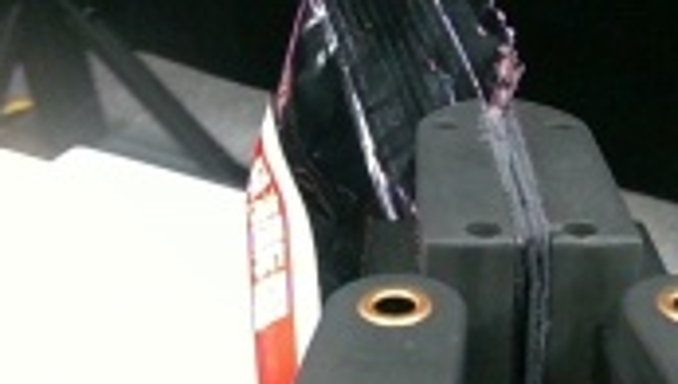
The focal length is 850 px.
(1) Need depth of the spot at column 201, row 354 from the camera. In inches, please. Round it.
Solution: 14 in
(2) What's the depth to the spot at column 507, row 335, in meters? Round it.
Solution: 0.09 m
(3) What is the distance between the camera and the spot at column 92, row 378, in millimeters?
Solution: 360 mm
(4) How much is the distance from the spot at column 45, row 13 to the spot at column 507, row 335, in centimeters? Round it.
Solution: 146 cm
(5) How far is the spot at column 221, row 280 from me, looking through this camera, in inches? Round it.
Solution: 16 in
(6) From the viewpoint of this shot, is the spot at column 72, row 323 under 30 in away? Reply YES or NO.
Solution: YES
